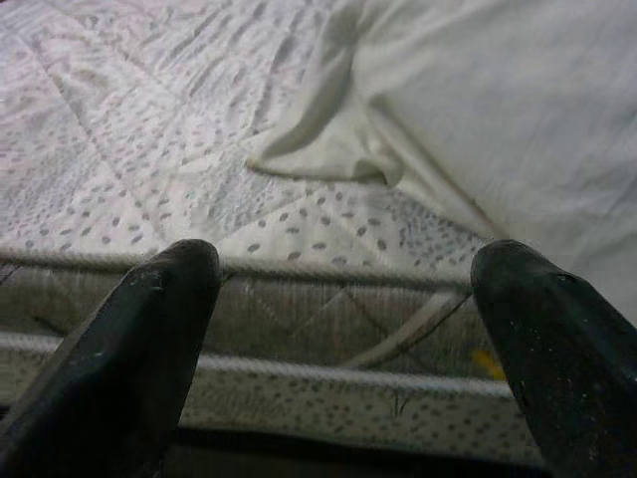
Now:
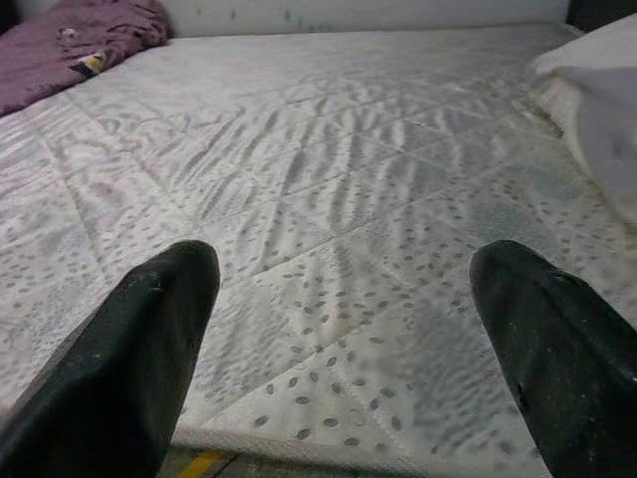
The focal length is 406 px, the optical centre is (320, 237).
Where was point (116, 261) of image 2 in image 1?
[106, 133]
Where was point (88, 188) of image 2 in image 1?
[70, 75]
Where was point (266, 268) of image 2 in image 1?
[256, 132]
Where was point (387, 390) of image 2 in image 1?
[374, 220]
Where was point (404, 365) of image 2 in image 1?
[390, 202]
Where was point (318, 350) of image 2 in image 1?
[308, 193]
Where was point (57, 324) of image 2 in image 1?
[52, 184]
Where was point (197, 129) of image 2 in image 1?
[180, 21]
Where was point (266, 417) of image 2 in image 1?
[258, 245]
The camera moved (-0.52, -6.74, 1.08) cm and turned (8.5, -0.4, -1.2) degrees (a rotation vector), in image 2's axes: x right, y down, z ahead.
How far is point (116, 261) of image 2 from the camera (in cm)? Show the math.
In image 1: (106, 133)
Lens distortion: small
With the camera's turn undone = (106, 133) rotated by (-8.5, 0.4, 1.2) degrees = (117, 191)
Parallax in y = 191 − 261 = -70 px
Pixels from centre = 191 − 237 = -46 px
Depth = (focal length × move down − pixels from centre × move ahead) ÷ parallax = (406 × (-6.74) − (-46) × 1.08) ÷ (-70) = (-2736.44 − (-49.68)) ÷ (-70) = -2686.76 ÷ (-70) = 38.4 cm
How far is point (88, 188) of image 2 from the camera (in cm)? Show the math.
In image 1: (70, 75)
Lens distortion: small
With the camera's turn undone = (70, 75) rotated by (-8.5, 0.4, 1.2) degrees = (88, 137)
Parallax in y = 137 − 188 = -51 px
Pixels from centre = 137 − 237 = -100 px
Depth = (focal length × move down − pixels from centre × move ahead) ÷ parallax = (406 × (-6.74) − (-100) × 1.08) ÷ (-51) = (-2736.44 − (-108)) ÷ (-51) = -2628.44 ÷ (-51) = 51.5 cm
